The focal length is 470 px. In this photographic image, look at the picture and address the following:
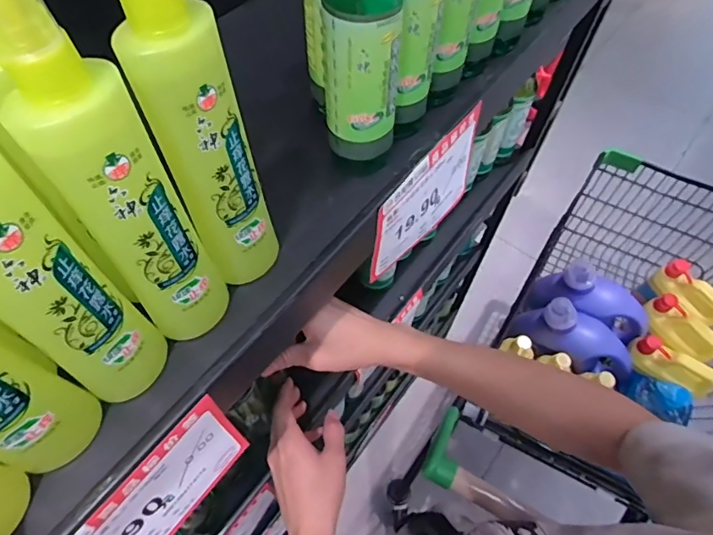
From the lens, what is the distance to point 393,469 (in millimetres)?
1424

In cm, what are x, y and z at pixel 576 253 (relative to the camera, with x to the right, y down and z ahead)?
(58.7, -3.7, 127.6)

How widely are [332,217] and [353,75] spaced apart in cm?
10.2

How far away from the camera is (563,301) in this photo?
2.986 feet

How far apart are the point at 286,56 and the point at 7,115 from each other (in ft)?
1.097

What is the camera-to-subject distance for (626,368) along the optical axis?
93.6 cm

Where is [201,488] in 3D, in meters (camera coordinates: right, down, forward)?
(-0.104, 0.148, 0.315)

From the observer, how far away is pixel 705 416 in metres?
0.950

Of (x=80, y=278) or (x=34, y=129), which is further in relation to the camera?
(x=80, y=278)

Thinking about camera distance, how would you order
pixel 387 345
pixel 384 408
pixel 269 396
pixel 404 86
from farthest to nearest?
pixel 384 408 → pixel 269 396 → pixel 387 345 → pixel 404 86

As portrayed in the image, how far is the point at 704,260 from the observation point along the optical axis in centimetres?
116.2

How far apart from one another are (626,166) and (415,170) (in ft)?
3.044

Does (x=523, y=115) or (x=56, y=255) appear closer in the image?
(x=56, y=255)

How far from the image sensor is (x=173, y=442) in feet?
0.825

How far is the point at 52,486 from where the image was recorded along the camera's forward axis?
9.96 inches

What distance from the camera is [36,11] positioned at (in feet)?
0.467

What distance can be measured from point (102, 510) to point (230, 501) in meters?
0.309

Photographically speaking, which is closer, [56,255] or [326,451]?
[56,255]

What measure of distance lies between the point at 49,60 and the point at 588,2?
60.5cm

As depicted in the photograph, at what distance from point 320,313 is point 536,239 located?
1.498 meters

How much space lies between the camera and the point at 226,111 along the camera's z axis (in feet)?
0.705

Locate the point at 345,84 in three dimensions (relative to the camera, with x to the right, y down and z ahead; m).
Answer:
(-0.007, -0.117, 0.302)

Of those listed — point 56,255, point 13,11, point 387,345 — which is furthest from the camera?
point 387,345
